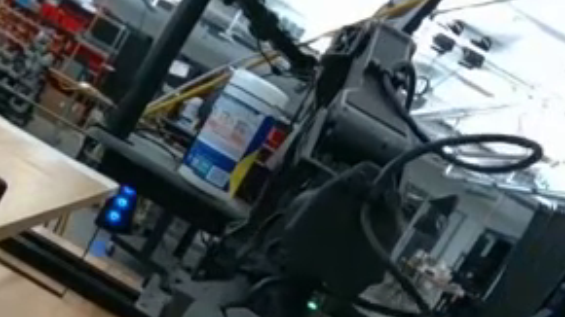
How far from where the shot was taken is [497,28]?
4642mm

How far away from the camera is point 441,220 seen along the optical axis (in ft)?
14.472

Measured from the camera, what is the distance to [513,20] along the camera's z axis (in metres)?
4.619

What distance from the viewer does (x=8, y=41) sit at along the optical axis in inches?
145.13

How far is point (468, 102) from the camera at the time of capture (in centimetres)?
479.6

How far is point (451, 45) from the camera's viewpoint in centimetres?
473.6

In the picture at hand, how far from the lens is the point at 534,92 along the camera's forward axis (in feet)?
14.981
